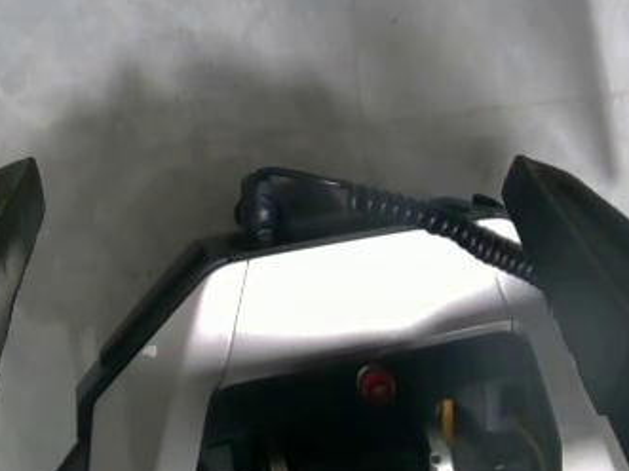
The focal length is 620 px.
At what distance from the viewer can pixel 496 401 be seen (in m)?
0.525

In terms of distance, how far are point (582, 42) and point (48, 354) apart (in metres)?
0.710

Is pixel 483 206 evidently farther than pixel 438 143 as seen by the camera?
No

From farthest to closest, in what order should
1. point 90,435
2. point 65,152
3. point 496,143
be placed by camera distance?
1. point 496,143
2. point 65,152
3. point 90,435

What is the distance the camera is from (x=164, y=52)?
1.954 ft

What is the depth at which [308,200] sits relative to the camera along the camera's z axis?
463 mm

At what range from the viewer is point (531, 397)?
53.2 centimetres

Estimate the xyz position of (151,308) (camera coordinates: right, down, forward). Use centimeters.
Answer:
(-12.1, 5.4, 44.9)

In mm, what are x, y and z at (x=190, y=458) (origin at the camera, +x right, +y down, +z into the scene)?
(-93, 167, 461)

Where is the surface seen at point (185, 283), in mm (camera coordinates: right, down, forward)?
(-93, 34, 436)

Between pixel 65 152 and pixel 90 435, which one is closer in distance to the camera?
pixel 90 435

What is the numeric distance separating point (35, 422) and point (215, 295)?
16.93 inches

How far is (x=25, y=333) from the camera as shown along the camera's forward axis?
2.165 ft

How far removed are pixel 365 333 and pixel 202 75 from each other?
1.035 ft

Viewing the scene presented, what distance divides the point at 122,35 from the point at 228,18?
0.107 metres

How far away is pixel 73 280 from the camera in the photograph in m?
0.656

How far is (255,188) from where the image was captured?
0.452 metres

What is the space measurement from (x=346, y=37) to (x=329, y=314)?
1.085 ft

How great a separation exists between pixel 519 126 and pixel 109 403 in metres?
0.554

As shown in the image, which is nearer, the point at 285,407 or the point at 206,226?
the point at 285,407

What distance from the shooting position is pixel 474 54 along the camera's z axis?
2.315ft

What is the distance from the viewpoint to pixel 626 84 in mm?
778

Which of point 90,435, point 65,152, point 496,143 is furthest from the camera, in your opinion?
point 496,143
